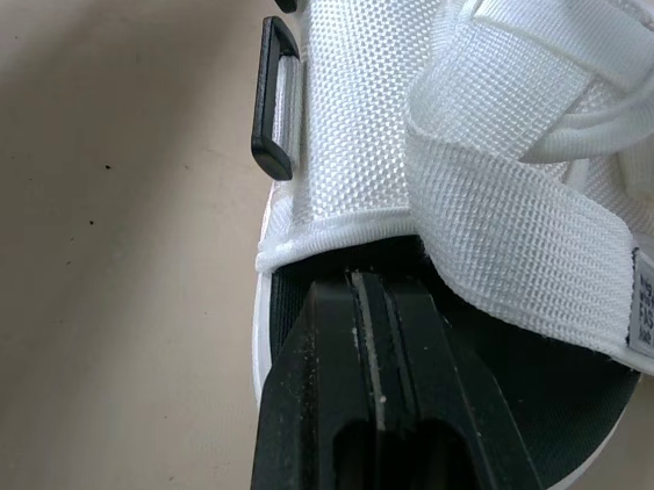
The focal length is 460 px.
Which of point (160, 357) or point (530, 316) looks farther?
point (160, 357)

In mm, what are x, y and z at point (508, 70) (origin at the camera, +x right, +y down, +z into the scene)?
(34, -32, 83)

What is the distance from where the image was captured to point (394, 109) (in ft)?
0.301

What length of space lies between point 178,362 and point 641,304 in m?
0.113

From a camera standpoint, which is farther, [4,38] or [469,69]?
[4,38]

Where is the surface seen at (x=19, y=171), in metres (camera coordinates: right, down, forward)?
(-0.108, -0.026, 0.156)

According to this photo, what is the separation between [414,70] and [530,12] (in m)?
0.025

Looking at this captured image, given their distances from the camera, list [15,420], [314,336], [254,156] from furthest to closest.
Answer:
[15,420] → [254,156] → [314,336]

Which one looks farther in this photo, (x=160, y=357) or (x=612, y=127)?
(x=160, y=357)

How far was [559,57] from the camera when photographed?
8.5 centimetres

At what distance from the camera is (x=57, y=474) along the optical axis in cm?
10.9

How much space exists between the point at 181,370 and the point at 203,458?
0.024 m

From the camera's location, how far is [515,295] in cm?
7.0

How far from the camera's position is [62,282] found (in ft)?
0.445

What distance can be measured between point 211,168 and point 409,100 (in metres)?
0.097

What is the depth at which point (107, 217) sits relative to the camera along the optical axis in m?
0.150

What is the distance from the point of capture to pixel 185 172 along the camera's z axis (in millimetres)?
164

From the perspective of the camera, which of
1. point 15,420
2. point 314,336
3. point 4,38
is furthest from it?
point 4,38

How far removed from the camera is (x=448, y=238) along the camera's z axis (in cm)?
7.1

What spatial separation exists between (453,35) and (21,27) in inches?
8.09

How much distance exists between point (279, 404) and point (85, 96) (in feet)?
0.558

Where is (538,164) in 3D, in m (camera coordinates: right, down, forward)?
(0.038, -0.015, 0.082)

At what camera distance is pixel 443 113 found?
3.18 inches
